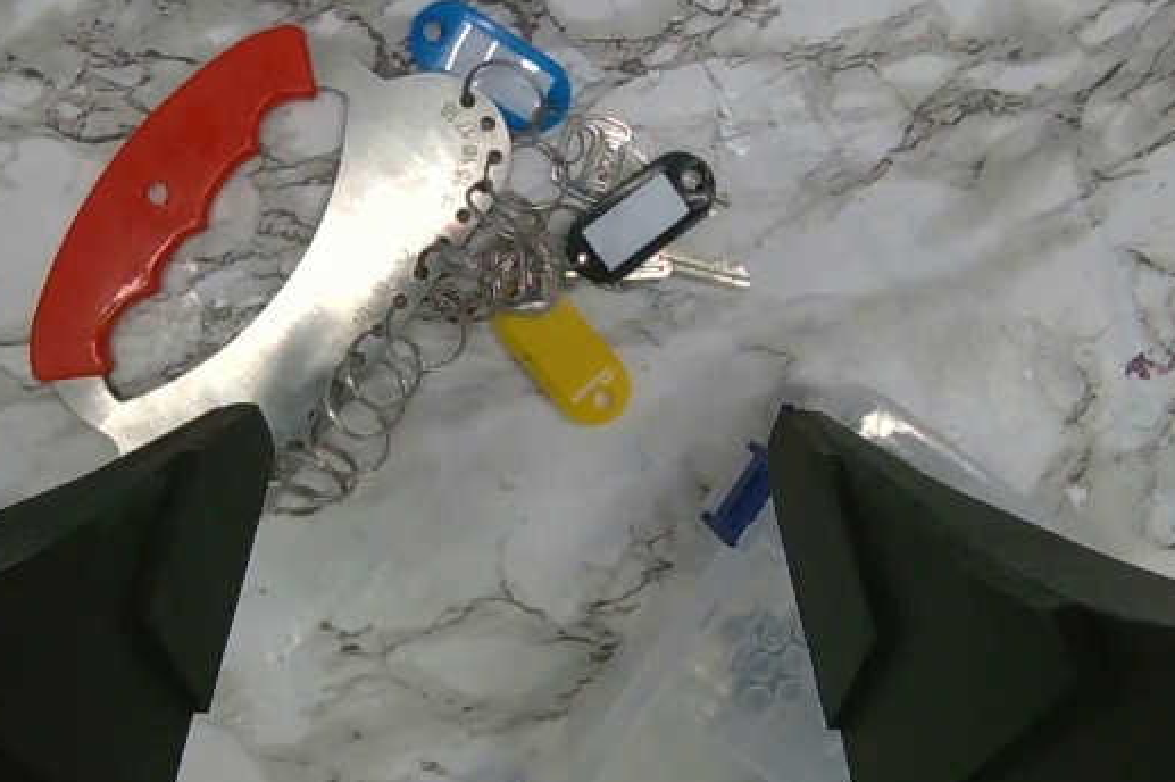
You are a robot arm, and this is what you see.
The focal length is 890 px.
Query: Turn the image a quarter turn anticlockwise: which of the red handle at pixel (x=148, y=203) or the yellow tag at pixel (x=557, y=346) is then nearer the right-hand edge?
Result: the yellow tag
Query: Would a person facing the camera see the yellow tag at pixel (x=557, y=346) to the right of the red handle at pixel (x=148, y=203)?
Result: no
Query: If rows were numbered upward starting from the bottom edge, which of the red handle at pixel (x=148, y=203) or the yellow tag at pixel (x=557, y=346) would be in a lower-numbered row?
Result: the yellow tag
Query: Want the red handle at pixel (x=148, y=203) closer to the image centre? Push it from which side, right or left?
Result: left
